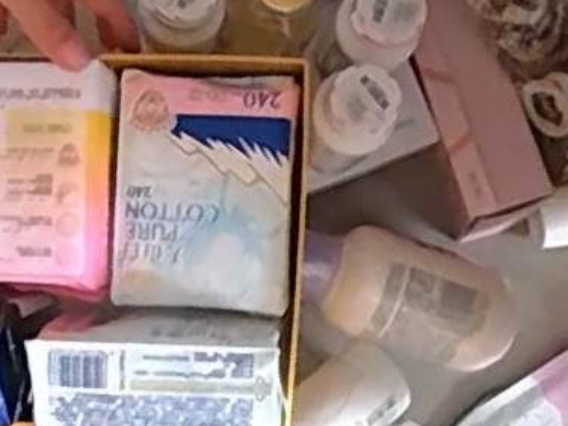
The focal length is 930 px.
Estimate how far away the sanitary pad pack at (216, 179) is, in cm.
50.9
